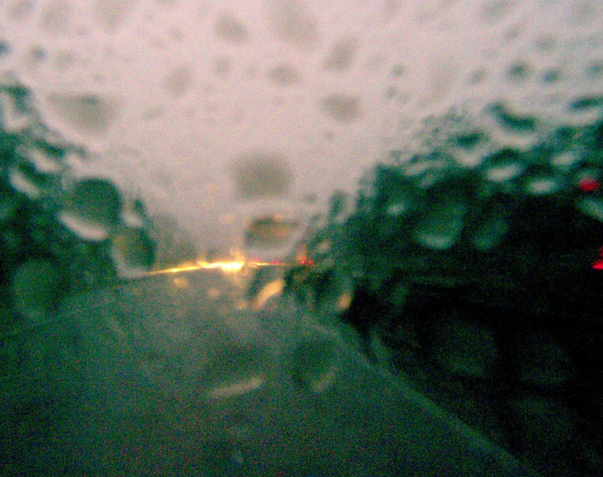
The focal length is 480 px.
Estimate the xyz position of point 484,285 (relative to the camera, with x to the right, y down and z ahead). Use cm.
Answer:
(280, 77, 805)

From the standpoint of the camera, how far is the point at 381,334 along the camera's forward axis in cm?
1011

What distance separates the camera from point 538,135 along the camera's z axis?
86.0 m

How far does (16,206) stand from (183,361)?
50.1 metres

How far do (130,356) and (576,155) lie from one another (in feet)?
300

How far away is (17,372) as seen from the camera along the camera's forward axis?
6835mm

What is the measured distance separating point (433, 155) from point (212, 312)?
70.2 m

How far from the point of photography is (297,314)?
566 inches

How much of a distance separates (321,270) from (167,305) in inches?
307

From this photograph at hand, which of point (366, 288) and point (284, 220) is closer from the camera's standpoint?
point (284, 220)

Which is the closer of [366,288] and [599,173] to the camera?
[366,288]

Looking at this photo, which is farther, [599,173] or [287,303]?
[599,173]

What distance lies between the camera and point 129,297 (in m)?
23.4

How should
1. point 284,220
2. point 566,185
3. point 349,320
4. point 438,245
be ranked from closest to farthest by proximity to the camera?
point 284,220, point 349,320, point 566,185, point 438,245

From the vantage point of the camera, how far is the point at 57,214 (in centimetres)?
5041

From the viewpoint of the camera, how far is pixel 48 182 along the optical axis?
5003cm

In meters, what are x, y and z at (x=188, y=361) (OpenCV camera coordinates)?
(-1.93, 2.07, 7.73)

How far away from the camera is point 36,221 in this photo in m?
43.3

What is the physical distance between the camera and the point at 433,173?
73164 mm

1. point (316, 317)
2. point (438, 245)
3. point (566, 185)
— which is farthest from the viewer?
point (438, 245)

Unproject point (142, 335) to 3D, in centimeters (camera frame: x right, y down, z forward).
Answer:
(-378, 229, 1070)

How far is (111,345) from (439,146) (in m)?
71.3

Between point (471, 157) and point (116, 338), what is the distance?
6970cm
